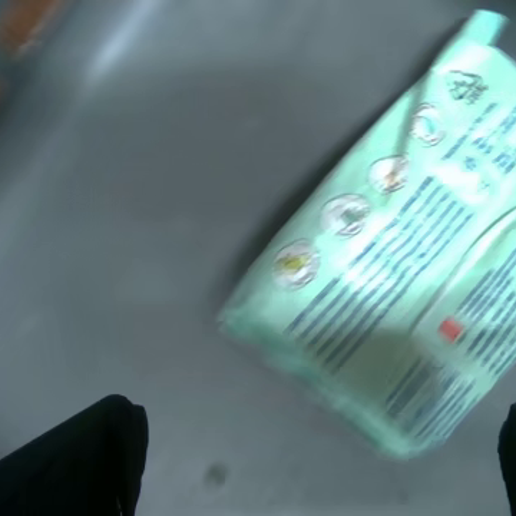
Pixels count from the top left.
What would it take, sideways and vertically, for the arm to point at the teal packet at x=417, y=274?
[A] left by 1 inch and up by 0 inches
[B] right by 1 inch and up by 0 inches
B
